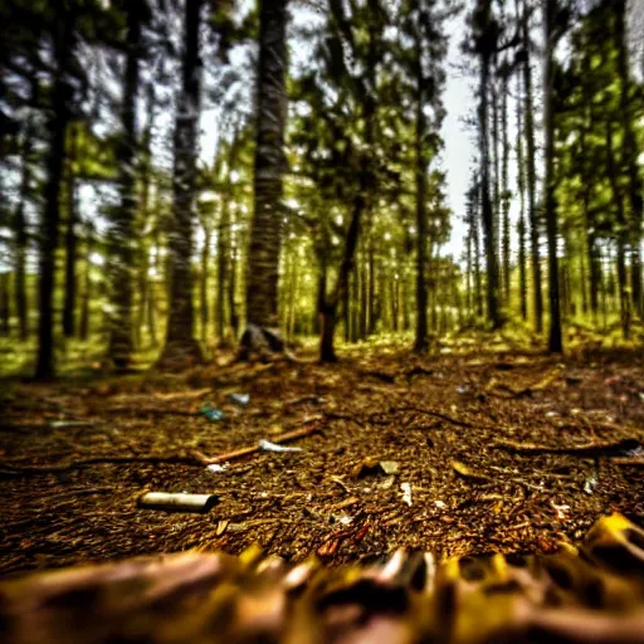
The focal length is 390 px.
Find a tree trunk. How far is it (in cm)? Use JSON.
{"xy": [54, 193], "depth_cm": 415.0}
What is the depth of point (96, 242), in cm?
450.3
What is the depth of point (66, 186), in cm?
416.9
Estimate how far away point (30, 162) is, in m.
3.987
